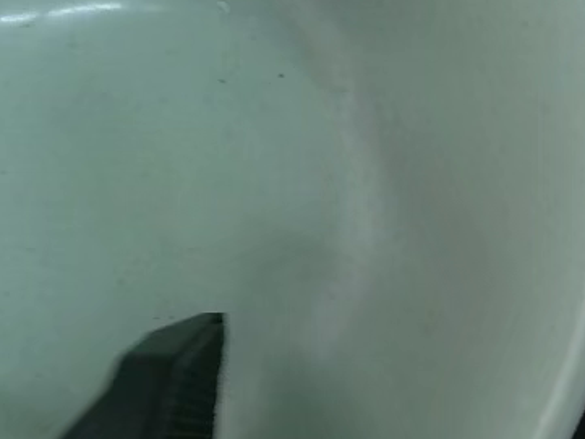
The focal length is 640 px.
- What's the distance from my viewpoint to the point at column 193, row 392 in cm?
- approximately 8.0 centimetres
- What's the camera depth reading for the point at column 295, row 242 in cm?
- approximately 10.7 centimetres
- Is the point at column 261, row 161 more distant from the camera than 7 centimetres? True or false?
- true
